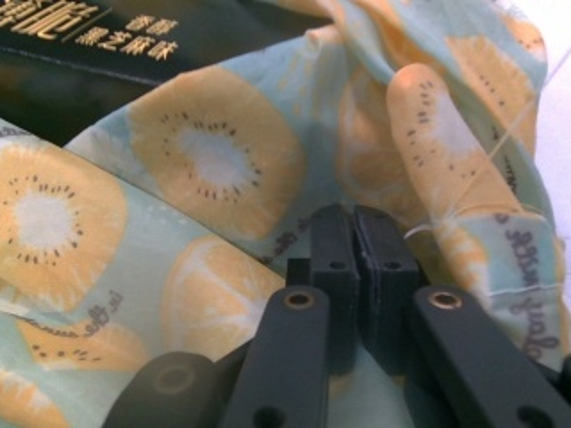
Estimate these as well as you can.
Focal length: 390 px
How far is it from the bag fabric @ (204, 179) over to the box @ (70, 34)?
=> Estimated: 2.4 in.
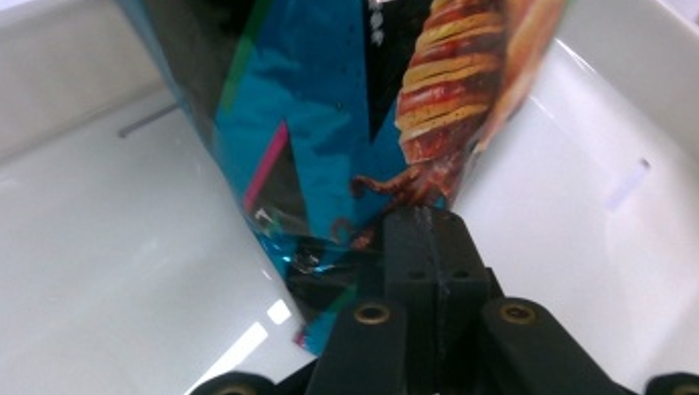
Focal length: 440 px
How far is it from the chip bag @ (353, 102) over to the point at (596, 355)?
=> Estimated: 4.4 in.
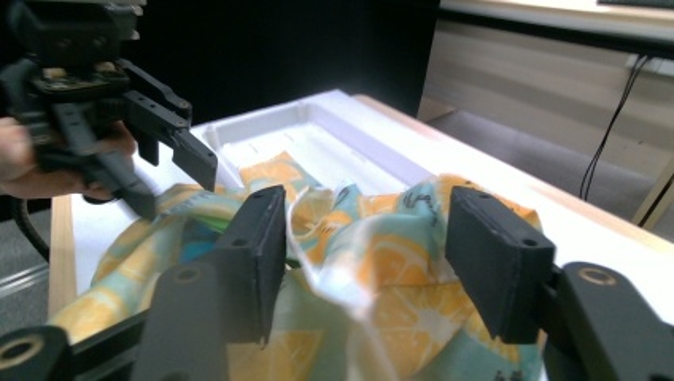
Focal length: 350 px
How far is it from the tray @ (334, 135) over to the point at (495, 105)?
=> Estimated: 49.0 in.
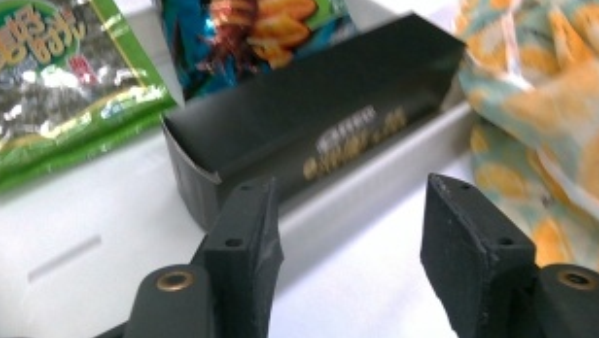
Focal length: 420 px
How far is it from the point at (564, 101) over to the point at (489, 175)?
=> Estimated: 2.2 in.
